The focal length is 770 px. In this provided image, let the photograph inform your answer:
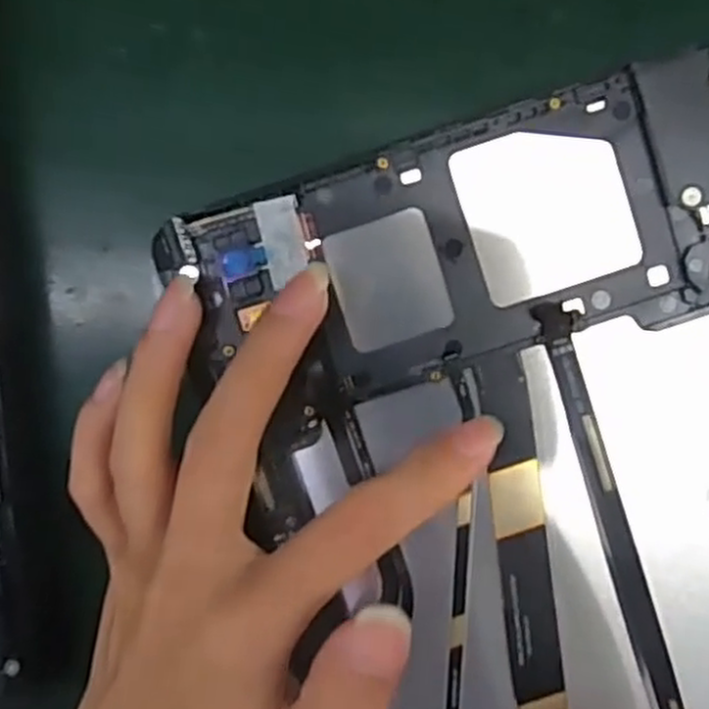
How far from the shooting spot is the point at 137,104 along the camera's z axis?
243 millimetres

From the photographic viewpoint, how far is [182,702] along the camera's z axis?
0.191 meters

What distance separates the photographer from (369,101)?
256 millimetres

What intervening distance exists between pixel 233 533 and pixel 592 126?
5.47 inches

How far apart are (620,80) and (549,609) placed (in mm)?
140

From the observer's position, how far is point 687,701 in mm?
202

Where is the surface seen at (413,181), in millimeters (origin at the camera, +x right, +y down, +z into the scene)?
(16, -44, 201)

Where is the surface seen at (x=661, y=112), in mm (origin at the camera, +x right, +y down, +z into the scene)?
(78, -61, 193)

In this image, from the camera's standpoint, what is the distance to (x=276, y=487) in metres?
0.205

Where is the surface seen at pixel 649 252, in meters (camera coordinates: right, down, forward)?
(0.078, -0.026, 0.199)

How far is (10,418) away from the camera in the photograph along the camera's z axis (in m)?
0.239

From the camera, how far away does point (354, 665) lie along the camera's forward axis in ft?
0.564

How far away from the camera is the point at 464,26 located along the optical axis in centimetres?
25.1

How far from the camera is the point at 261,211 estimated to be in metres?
0.201
